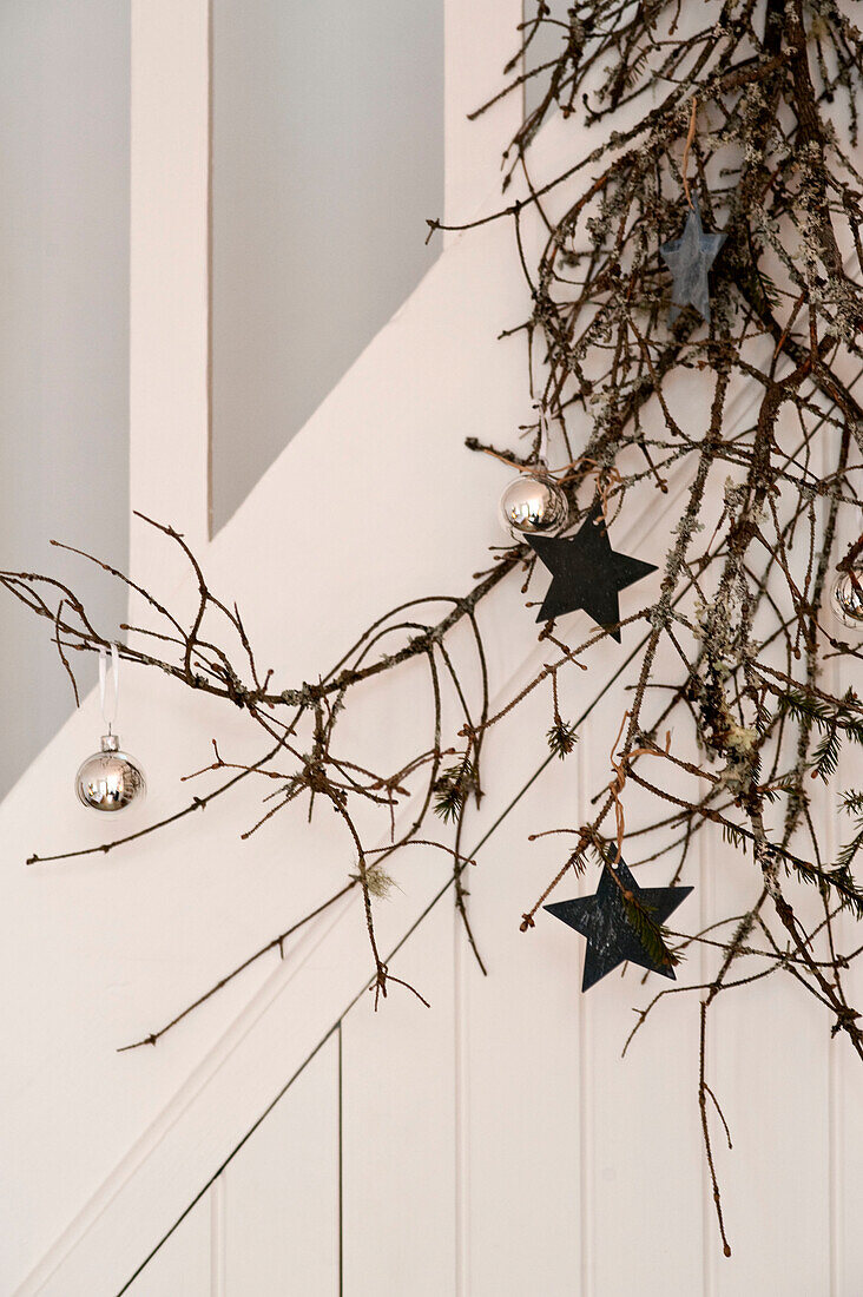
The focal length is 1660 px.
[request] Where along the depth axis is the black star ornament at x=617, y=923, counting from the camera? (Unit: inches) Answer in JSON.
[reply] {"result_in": 36.5}
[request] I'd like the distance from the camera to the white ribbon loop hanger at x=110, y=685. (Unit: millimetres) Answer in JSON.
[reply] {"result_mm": 1025}
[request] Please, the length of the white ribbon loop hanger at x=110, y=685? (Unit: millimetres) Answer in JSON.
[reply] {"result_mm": 53}
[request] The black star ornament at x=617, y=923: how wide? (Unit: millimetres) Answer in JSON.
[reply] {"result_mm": 71}
